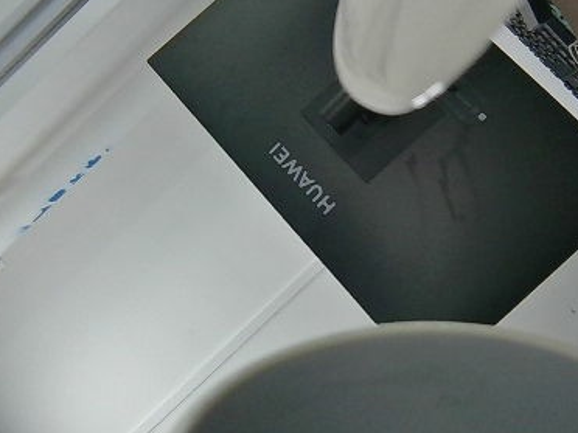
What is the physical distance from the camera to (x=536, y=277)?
0.747m

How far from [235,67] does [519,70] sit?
1.120 ft

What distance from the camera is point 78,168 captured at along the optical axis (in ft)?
7.302

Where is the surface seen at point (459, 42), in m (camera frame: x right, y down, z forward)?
(0.023, -0.024, 0.097)

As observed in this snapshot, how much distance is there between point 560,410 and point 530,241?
645mm

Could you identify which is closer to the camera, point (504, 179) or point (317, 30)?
point (504, 179)

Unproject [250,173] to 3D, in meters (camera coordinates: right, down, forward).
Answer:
(-0.044, -0.052, 0.858)

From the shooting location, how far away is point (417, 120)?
31.89 inches

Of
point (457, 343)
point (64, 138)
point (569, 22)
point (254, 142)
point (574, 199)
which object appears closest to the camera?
point (457, 343)

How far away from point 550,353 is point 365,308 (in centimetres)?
65.4

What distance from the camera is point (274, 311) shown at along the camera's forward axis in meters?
2.675

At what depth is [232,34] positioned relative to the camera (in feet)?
2.963

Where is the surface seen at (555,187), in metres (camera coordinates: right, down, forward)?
(0.290, -0.032, 0.758)

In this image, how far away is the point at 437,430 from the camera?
153mm

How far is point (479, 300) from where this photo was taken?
758mm

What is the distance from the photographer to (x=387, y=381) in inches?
6.00

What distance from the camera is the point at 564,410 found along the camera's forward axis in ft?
0.467

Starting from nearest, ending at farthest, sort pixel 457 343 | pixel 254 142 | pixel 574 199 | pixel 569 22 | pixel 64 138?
pixel 457 343
pixel 569 22
pixel 574 199
pixel 254 142
pixel 64 138

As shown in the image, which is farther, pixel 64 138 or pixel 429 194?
pixel 64 138

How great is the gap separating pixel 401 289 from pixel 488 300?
0.095 metres

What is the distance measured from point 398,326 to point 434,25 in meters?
0.072

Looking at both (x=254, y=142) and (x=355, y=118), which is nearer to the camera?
(x=355, y=118)

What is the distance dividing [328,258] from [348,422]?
2.165 feet
